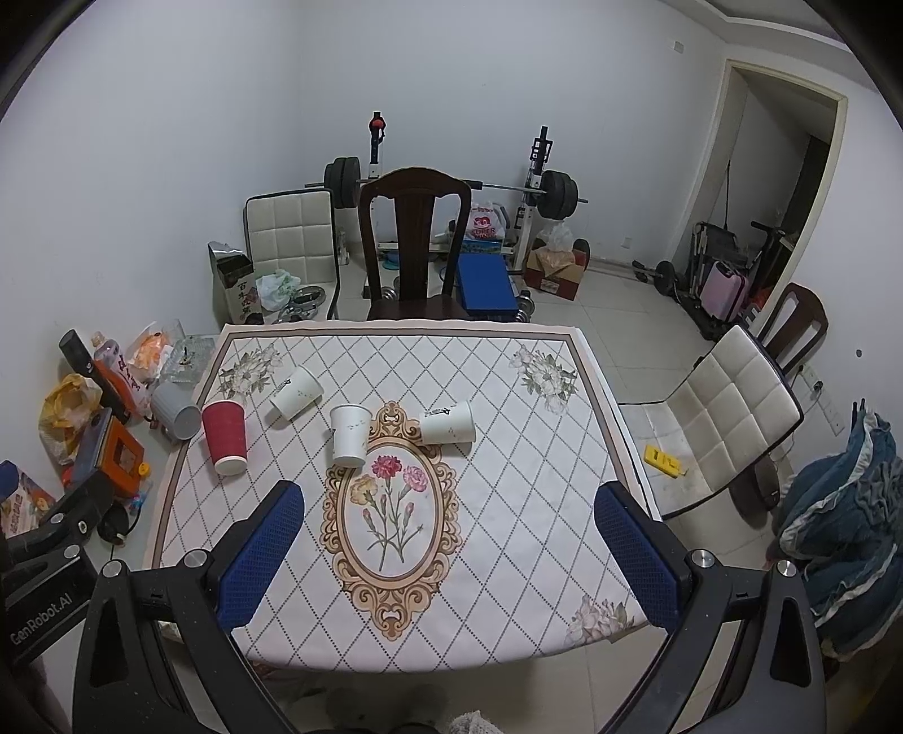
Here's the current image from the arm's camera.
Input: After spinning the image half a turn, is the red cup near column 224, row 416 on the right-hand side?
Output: yes
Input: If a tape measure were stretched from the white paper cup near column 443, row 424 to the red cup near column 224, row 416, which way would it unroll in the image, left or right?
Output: left
